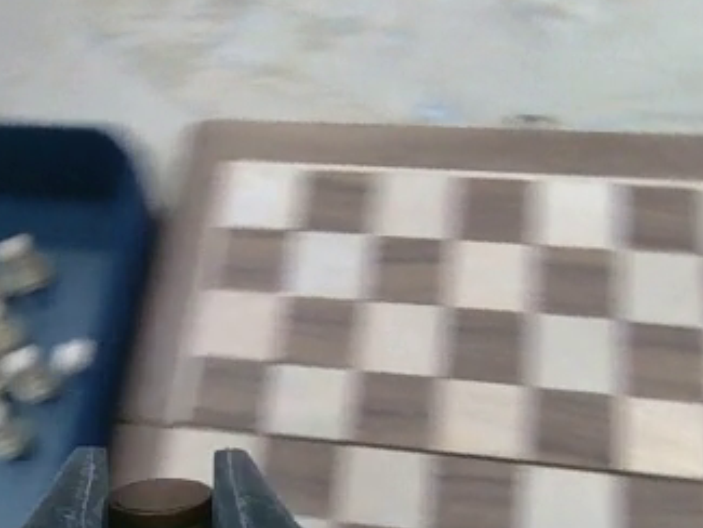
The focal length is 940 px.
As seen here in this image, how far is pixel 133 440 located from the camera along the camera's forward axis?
0.341 meters

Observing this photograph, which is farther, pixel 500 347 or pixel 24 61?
pixel 24 61

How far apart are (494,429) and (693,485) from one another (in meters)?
0.066

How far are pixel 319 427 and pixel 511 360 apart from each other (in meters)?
0.074

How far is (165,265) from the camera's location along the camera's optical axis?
14.95 inches

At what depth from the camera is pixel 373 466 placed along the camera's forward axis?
0.335 meters

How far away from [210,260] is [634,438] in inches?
6.68

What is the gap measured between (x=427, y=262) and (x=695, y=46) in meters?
0.173

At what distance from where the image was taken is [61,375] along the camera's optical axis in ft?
1.247

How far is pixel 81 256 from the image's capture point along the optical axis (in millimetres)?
410

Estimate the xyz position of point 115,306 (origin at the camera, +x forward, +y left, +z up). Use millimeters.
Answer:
(341, 87, -15)

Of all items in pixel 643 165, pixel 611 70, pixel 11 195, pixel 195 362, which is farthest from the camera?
pixel 611 70

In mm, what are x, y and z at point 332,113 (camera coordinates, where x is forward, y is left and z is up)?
(448, 11, 68)

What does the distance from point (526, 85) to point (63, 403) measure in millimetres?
249

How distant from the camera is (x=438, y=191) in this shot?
1.295 feet

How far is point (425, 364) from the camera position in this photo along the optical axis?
1.166 ft

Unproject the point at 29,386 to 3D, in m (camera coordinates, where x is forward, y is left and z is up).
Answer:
(0.366, 0.131, -0.049)

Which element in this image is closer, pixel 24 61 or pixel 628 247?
pixel 628 247

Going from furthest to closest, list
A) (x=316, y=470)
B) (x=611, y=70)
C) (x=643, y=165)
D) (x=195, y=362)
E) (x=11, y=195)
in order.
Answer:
(x=611, y=70) > (x=11, y=195) > (x=643, y=165) > (x=195, y=362) > (x=316, y=470)

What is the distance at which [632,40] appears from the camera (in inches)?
18.24

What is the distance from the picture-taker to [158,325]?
0.366 meters

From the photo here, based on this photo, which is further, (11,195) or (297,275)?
(11,195)

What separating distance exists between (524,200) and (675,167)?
5.8 centimetres
